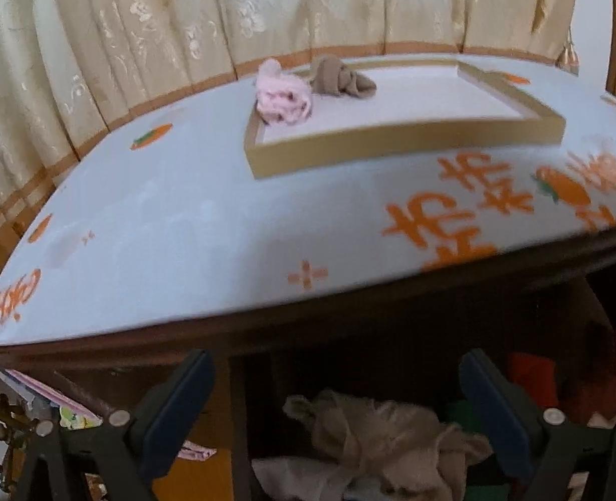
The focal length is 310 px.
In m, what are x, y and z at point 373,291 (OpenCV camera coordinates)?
(0.033, 0.021, 0.150)

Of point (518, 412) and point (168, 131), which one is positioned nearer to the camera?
point (518, 412)

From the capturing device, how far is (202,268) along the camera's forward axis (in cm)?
18.2

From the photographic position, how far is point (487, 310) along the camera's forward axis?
280 millimetres

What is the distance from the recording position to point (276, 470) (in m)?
0.16

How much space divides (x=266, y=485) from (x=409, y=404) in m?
0.13

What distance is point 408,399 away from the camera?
9.25 inches

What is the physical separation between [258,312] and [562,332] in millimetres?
315

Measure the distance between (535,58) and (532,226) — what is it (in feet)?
2.44

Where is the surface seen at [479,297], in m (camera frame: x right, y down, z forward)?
(0.099, 0.027, 0.156)

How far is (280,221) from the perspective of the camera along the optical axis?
0.20 meters

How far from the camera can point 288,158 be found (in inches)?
9.19

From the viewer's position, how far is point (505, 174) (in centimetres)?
19.6

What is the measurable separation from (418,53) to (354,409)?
68.6 centimetres

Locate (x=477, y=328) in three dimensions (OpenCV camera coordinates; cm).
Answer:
(17.1, 7.8, 26.9)

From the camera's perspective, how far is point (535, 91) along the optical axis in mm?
336

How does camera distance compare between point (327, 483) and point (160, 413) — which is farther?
point (327, 483)

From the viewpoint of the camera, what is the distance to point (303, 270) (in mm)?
165

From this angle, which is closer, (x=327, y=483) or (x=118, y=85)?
(x=327, y=483)

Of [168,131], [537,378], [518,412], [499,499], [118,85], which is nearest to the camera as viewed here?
[518,412]

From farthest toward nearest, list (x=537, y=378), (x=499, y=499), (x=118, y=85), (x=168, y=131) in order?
(x=118, y=85) > (x=168, y=131) > (x=537, y=378) > (x=499, y=499)

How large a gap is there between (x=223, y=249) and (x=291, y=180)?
8.1 centimetres

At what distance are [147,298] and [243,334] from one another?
0.07 m
